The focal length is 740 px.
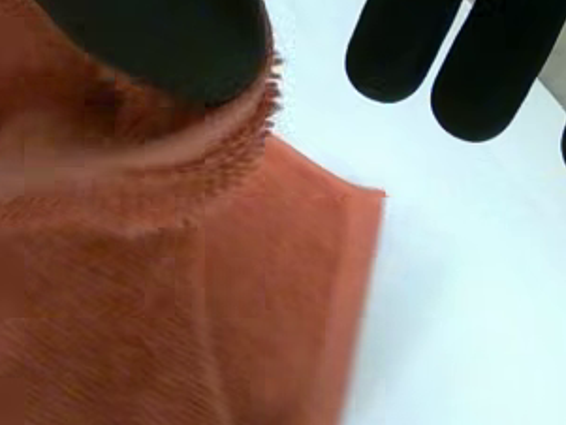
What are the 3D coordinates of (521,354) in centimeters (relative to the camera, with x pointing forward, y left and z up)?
(38.9, -12.8, -7.6)

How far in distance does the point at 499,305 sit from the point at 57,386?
24.8 cm

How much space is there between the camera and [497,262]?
1.405 feet

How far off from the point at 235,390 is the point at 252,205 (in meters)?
0.089

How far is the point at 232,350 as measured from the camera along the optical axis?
0.284 meters

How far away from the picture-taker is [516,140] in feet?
1.764

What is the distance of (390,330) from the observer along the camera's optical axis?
34.4 centimetres

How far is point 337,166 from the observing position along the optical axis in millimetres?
403

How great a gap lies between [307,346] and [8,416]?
0.119 meters

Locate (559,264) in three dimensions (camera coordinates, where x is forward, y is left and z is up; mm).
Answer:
(471, -181, -34)

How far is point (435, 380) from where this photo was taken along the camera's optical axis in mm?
339

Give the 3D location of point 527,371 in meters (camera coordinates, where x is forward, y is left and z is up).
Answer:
(0.384, -0.129, -0.084)

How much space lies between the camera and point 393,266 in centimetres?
37.2

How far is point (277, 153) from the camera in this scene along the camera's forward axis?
36.7cm

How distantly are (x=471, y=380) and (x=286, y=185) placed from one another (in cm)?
12.9

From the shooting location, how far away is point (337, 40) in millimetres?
481

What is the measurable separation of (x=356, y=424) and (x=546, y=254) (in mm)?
226
